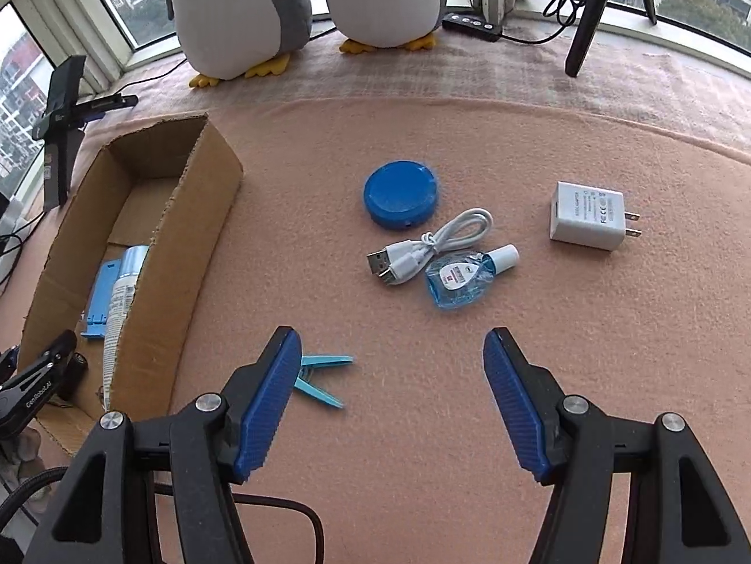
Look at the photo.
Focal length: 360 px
The round blue lid at (x=400, y=193) is roughly 5.0 cm across.
The direct distance between the round blue lid at (x=400, y=193) and the white bottle at (x=122, y=294) works out to 21.8 cm.
The straight-line distance between the box at (x=160, y=185) and the white charger at (x=589, y=216) is 36.8 cm.
